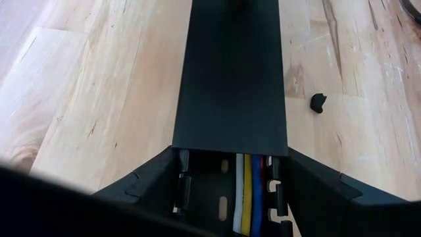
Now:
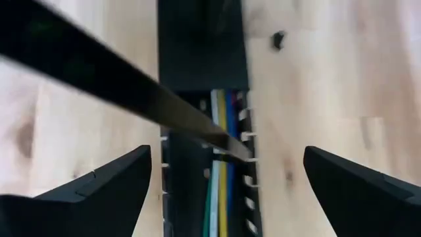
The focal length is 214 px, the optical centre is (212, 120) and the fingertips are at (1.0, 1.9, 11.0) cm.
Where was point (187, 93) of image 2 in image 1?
[207, 151]
